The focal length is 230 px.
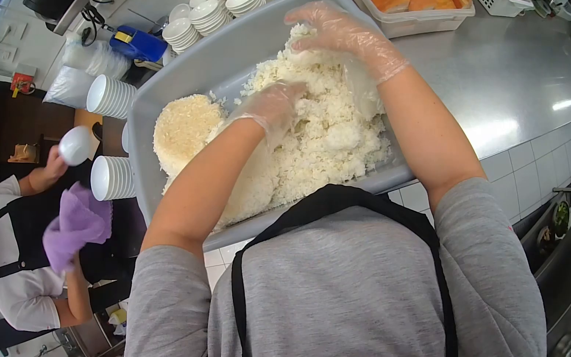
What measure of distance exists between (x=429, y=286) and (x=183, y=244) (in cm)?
23.7

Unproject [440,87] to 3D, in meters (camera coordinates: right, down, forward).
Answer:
(0.321, -0.195, 0.364)

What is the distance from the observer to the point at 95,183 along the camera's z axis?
0.411m

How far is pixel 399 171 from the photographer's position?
10.35 inches

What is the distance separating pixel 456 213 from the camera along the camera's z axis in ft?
0.546

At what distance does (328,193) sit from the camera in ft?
0.824

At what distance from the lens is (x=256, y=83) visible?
43.4cm

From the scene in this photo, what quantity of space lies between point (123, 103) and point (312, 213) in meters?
0.615

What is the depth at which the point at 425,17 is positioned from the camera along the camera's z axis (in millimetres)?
296

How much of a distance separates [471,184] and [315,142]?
0.262 metres

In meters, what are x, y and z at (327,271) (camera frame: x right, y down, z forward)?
(0.035, 0.079, 0.178)

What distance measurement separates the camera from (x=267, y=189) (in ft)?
1.267

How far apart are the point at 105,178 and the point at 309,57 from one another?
50.6 centimetres

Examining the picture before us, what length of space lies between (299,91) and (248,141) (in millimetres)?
144

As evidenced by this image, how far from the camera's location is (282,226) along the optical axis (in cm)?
23.9

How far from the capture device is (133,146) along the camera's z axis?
1.294 ft

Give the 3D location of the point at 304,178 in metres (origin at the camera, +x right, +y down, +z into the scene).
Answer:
(0.033, -0.001, 0.389)

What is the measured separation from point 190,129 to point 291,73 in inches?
8.54
